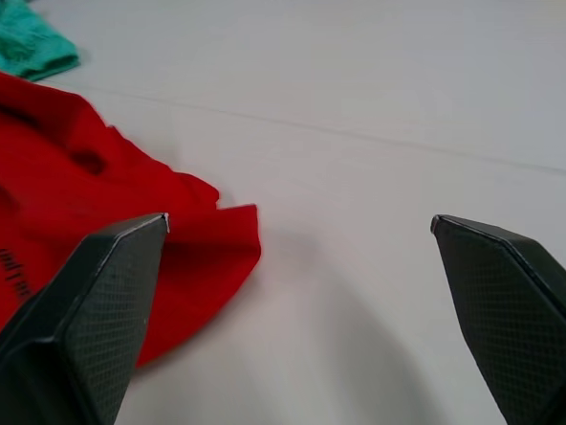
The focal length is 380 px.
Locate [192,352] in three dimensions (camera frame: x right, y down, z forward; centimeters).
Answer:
(-3.6, 5.5, 14.6)

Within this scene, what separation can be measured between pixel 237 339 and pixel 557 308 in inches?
4.50

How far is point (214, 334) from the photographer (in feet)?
0.496

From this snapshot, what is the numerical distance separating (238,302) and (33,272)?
0.098 m

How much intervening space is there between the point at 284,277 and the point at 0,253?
0.143 meters

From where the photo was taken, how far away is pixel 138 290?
0.256 ft

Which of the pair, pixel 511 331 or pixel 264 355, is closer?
pixel 511 331

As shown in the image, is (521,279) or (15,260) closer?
(521,279)

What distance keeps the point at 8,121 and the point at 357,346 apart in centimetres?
29.0

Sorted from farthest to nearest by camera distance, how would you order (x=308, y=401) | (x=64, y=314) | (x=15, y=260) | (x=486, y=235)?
(x=15, y=260) > (x=308, y=401) > (x=486, y=235) > (x=64, y=314)

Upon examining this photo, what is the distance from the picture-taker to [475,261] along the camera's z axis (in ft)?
0.263

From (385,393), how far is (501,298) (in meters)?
0.067

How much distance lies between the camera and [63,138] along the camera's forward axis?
23.9 cm

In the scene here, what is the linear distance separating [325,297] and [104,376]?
0.103 m

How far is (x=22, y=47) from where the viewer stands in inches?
16.53

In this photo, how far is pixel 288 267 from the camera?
0.556 ft

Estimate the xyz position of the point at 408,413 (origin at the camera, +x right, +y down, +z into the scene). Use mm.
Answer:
(39, 62, 115)

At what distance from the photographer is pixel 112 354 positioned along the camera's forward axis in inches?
2.62

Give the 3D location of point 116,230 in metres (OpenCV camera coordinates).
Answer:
(-0.034, 0.004, 0.076)

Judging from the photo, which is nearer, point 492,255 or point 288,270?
point 492,255

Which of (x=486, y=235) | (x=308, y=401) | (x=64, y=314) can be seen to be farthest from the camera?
(x=308, y=401)

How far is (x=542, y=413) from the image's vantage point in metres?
0.061

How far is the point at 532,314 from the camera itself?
0.208 feet
